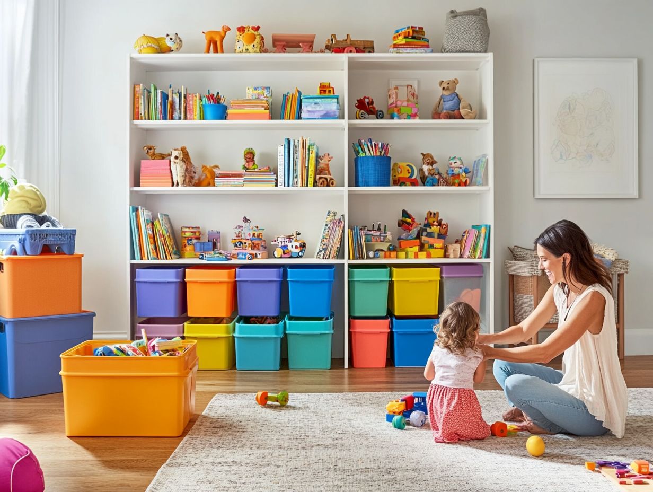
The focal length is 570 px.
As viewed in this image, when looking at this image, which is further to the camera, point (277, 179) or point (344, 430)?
point (277, 179)

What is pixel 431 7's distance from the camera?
12.6ft

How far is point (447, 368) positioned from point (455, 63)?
2.28 m

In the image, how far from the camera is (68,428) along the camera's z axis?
90.9 inches

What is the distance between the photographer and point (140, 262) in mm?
3527

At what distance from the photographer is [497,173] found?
3904 millimetres

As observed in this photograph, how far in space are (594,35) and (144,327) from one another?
3519mm

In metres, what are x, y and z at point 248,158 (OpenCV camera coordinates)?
(-0.50, -0.57, 3.72)

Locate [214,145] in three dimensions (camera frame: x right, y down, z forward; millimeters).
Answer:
(-756, -684, 3895)

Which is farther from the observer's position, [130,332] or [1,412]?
[130,332]

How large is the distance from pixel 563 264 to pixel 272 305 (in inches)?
72.1

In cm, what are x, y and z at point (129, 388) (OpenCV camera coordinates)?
(-79, 57, 230)

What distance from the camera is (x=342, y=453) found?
2104 millimetres

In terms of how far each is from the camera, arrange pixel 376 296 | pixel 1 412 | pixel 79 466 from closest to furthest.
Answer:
pixel 79 466
pixel 1 412
pixel 376 296

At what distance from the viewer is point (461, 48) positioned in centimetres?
357

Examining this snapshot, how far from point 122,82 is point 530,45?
2.77 metres

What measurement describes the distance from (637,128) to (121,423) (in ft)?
12.0

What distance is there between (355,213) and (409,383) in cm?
125

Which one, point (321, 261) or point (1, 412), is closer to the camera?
point (1, 412)

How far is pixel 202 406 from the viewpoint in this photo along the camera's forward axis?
2.71m

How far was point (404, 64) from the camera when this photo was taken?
3738 mm

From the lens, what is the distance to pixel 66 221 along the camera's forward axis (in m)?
3.90

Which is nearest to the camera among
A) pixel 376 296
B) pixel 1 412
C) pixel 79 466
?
pixel 79 466
